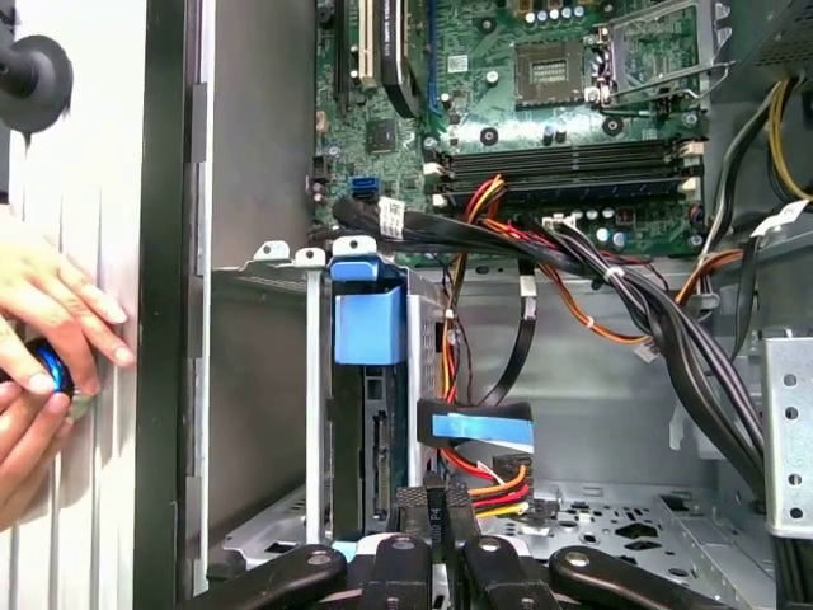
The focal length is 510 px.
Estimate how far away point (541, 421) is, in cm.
32.3
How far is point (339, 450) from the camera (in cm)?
19.3
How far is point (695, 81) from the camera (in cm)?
28.6
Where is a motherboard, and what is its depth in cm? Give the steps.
Position in the image: (568, 98)
Edges: (316, 116), (705, 129)
Size in pixels = sqrt((705 - 316)^2 + (129 - 116)^2) = 389 px
Physical size ≈ 24.4 cm
Depth = focal length * physical size / size in pixels = 510 * 24.4 / 389 = 32.0 cm
